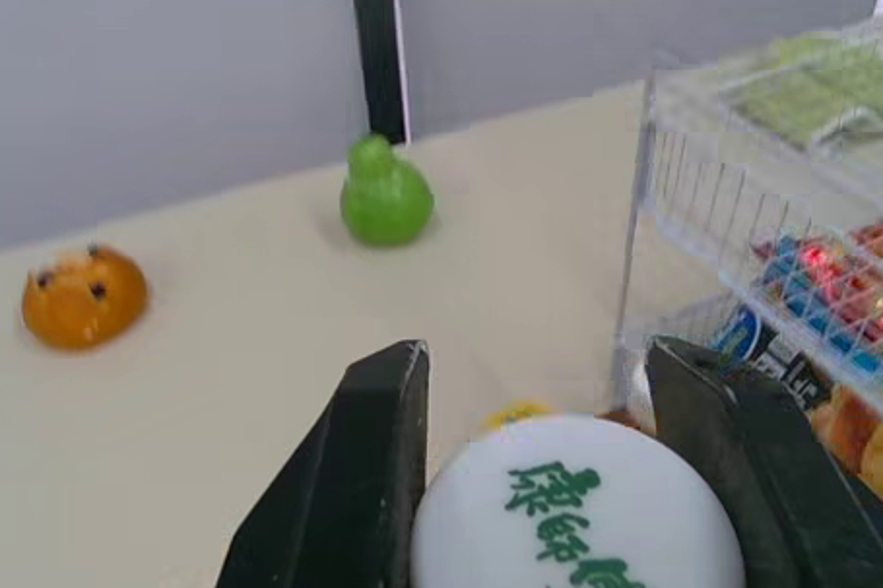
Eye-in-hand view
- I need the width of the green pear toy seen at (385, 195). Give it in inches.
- ~3 inches
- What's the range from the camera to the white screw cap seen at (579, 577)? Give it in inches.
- ~3 inches
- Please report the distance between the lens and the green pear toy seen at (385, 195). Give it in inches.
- ~23 inches
